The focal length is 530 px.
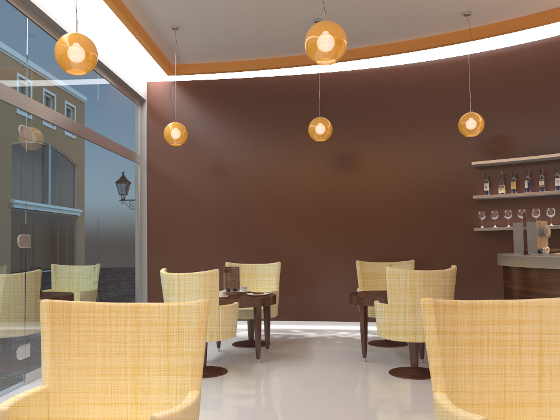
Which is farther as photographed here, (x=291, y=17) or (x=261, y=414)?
(x=291, y=17)

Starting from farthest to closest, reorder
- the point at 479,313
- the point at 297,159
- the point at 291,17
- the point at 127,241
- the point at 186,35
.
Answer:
the point at 297,159 → the point at 127,241 → the point at 186,35 → the point at 291,17 → the point at 479,313

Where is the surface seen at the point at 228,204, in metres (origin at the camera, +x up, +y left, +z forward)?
(0.09, 0.79, 8.08)

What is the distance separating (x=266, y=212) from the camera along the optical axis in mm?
8005

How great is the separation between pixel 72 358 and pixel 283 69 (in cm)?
652

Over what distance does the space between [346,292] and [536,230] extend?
292cm

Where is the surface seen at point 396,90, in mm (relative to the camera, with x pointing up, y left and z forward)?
(1730, -1673, 7728)

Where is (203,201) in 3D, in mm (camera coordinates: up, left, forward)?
(137, 1169, 8110)

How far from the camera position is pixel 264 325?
20.0 feet

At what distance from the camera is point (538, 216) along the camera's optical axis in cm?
666

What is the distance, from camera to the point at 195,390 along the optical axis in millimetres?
2016

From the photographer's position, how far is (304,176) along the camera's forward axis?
7.96 metres

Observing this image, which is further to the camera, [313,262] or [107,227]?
[313,262]

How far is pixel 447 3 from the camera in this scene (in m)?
6.23

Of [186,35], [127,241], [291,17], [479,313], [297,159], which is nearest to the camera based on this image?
[479,313]

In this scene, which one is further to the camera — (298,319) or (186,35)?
(298,319)

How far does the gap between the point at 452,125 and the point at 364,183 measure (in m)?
1.43

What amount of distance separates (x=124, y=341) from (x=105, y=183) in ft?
15.8

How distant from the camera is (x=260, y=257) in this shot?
7979mm

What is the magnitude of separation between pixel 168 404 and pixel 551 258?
11.4 feet

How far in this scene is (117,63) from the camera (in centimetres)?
705

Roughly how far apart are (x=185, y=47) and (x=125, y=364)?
595 centimetres

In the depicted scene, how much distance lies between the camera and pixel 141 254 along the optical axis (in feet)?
26.4
